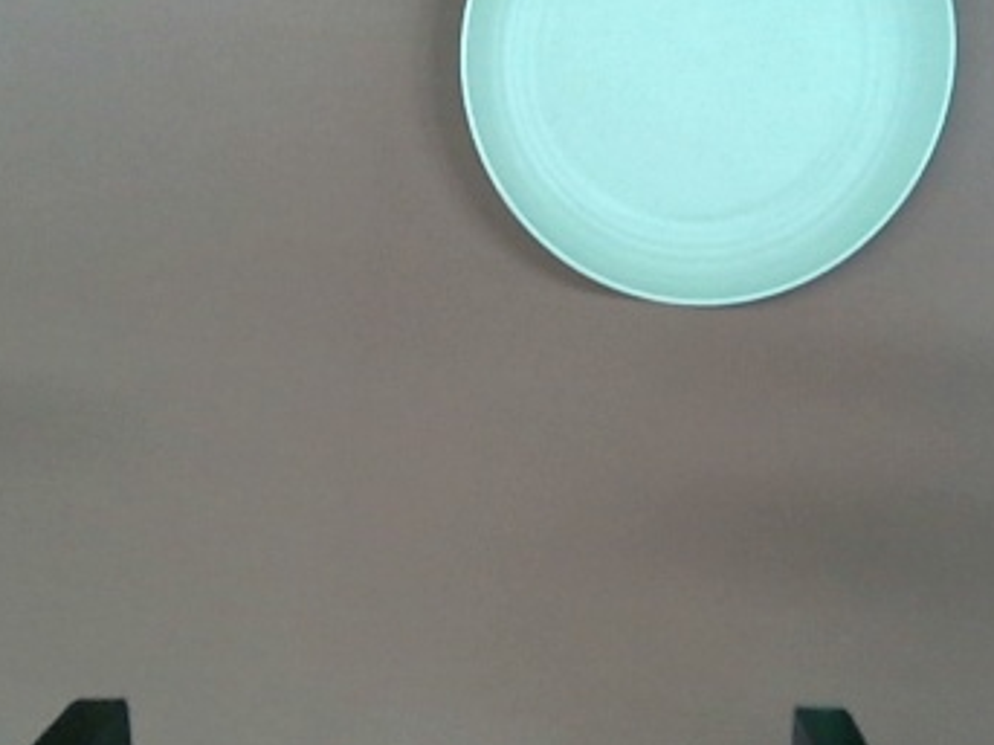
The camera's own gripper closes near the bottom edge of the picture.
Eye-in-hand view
Exercise: find the lateral displacement from the fingertips to the mint green plate at (708, 50). Report lengths in millimetres. Reply in plain English. Estimate: 90 mm to the right.
How much farther forward along the tool axis is the mint green plate at (708, 50) than the fingertips, in millimetres? Reply in plain English. Around 380 mm forward.
Based on the wrist camera, what up or down move of the end effector aligns it with the mint green plate at (708, 50), in millimetres? Reply in plain English. 144 mm up in the wrist view.
